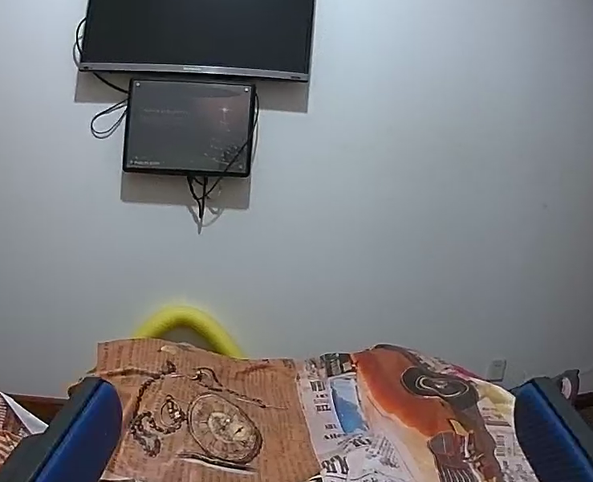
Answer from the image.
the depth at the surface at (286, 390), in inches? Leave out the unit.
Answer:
37.4
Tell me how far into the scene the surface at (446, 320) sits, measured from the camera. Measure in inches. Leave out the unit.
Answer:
70.4
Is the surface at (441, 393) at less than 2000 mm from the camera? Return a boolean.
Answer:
True
